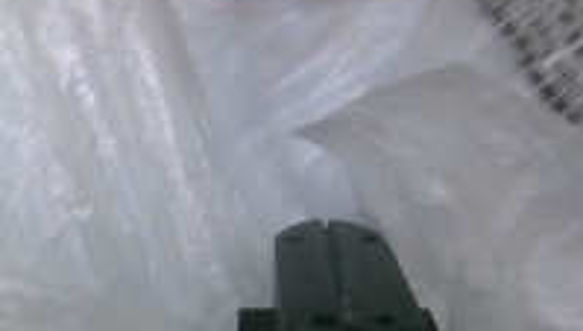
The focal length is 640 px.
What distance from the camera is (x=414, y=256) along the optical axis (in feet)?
0.340

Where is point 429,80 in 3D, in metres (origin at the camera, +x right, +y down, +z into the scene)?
(0.023, -0.014, 0.110)

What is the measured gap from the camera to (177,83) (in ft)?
0.376

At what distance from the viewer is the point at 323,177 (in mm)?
109

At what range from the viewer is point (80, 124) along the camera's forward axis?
0.367 feet

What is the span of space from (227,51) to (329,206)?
0.110 feet

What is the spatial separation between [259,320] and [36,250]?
0.142 feet

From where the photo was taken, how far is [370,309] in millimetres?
80

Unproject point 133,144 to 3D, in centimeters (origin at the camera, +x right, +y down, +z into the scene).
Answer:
(-2.8, -0.3, 11.1)

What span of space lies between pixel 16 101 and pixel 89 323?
0.042m

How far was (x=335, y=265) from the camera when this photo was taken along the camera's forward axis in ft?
0.303

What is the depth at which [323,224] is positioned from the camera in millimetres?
107

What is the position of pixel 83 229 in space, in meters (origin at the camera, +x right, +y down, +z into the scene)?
(-0.035, 0.011, 0.106)

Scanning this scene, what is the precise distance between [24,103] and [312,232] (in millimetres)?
56

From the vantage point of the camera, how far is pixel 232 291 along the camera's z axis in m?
0.106

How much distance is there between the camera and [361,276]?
87 millimetres

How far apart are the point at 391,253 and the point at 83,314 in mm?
50

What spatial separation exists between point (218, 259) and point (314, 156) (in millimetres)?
24
